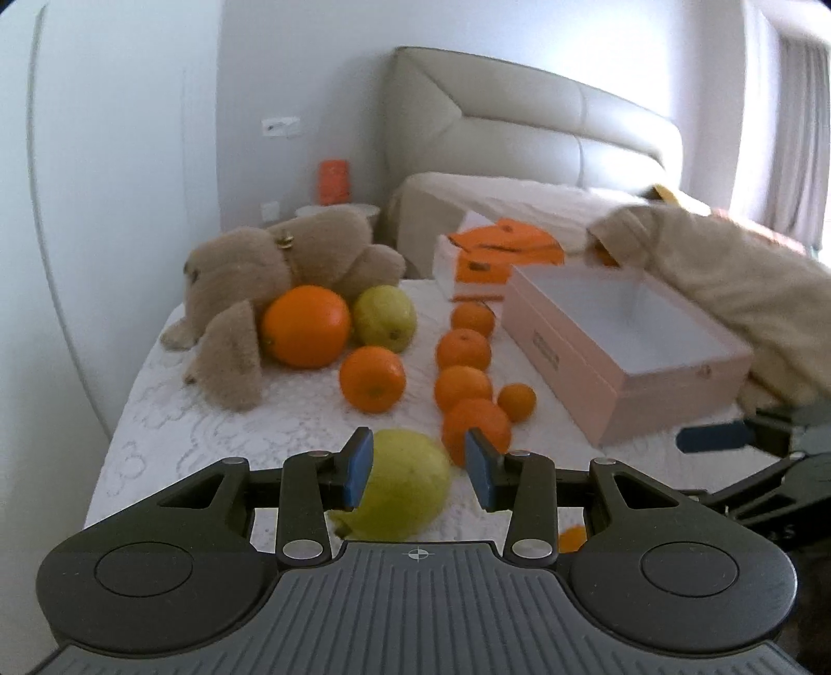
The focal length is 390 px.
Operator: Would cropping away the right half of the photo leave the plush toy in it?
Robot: Yes.
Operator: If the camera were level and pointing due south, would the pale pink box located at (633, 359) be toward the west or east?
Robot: West.
